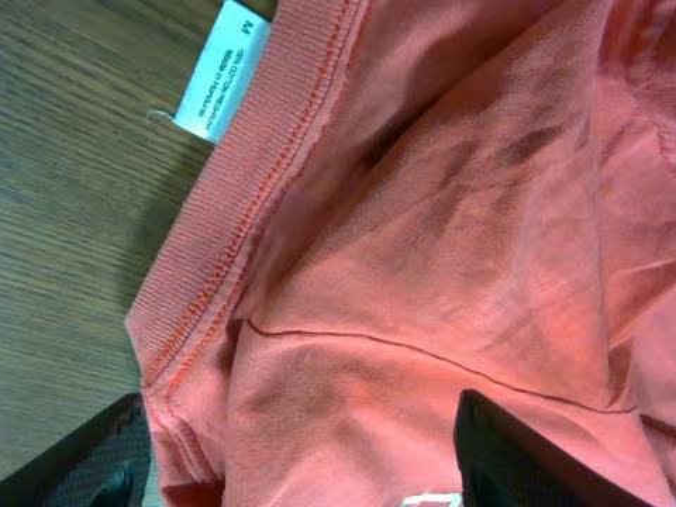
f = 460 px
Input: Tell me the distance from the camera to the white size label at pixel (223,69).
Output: ~120 millimetres.
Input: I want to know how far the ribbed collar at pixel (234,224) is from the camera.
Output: ~132 millimetres.
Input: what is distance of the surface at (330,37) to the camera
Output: ~120 millimetres.
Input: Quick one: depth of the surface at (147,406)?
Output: ~143 millimetres.
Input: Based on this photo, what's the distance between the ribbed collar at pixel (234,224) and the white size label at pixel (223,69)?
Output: ~42 millimetres.
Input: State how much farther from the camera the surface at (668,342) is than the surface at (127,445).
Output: ~134 millimetres.
